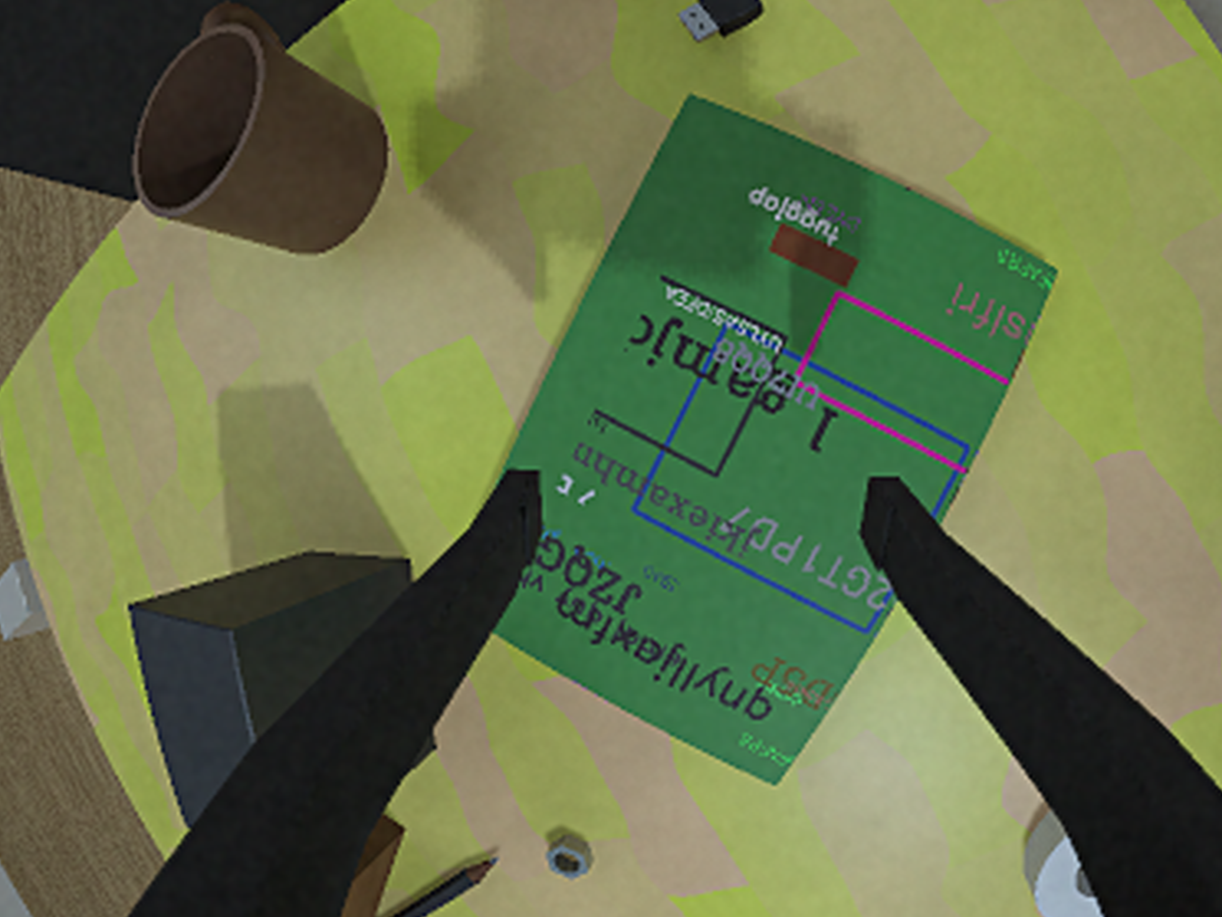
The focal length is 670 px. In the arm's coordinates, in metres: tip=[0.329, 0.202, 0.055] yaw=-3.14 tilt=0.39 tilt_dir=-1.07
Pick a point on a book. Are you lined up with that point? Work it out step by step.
Book: pixel (753, 428)
Going straight down, the gripper lands at: (733, 470)
Gap right in the image ≈ 0.006 m
Gap up in the image ≈ 0.013 m
Image right, in the arm's axes = (cos(yaw), sin(yaw)) = (cos(-3.14), sin(-3.14)) = (-1.000, -0.002)
Image up, in the arm's axes = (-sin(yaw), cos(yaw)) = (0.002, -1.000)
Move = gap right · image right + gap up · image up = 0.006 · (-1.000, -0.002) + 0.013 · (0.002, -1.000) = (-0.006, -0.013) m
Target = tip + move = (0.329, 0.202) + (-0.006, -0.013) = (0.323, 0.189) m
Distance to move = √((-0.006)² + (-0.013)²) = 0.014 m
Lined up (within 0.02 m)? 0.014 < 0.02, so yes
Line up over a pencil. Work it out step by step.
Pencil: pixel (431, 902)
Going straight down, the gripper lands at: (733, 470)
Gap right in the image ≈ -0.124 m
Gap up in the image ≈ -0.208 m
Image right, in the arm's axes = (cos(yaw), sin(yaw)) = (cos(-3.14), sin(-3.14)) = (-1.000, -0.002)
Image up, in the arm's axes = (-sin(yaw), cos(yaw)) = (0.002, -1.000)
Move = gap right · image right + gap up · image up = -0.124 · (-1.000, -0.002) + (-0.208) · (0.002, -1.000) = (0.124, 0.208) m
Target = tip + move = (0.329, 0.202) + (0.124, 0.208) = (0.453, 0.410) m
Distance to move = √(0.124² + 0.208²) = 0.242 m
Lined up to begin with (within 0.02 m)? 0.242 ≥ 0.02, so no
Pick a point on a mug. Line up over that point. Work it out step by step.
Mug: pixel (287, 149)
Going straight down, the gripper lands at: (733, 470)
Gap right in the image ≈ -0.141 m
Gap up in the image ≈ 0.100 m
Image right, in the arm's axes = (cos(yaw), sin(yaw)) = (cos(-3.14), sin(-3.14)) = (-1.000, -0.002)
Image up, in the arm's axes = (-sin(yaw), cos(yaw)) = (0.002, -1.000)
Move = gap right · image right + gap up · image up = -0.141 · (-1.000, -0.002) + 0.100 · (0.002, -1.000) = (0.141, -0.100) m
Target = tip + move = (0.329, 0.202) + (0.141, -0.100) = (0.470, 0.102) m
Distance to move = √(0.141² + (-0.100)²) = 0.173 m
Lined up to begin with (within 0.02 m)? 0.173 ≥ 0.02, so no
